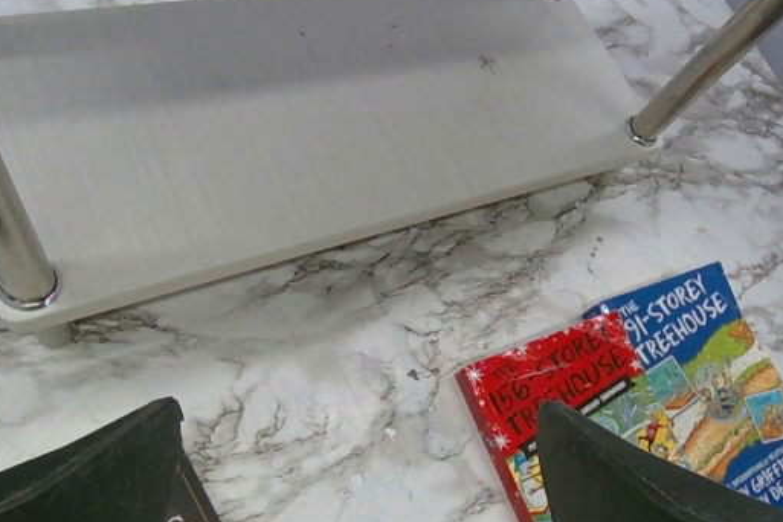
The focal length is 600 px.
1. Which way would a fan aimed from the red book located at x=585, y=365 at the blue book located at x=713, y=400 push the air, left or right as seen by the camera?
right
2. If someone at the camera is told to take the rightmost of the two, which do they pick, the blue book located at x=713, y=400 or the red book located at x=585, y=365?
the blue book
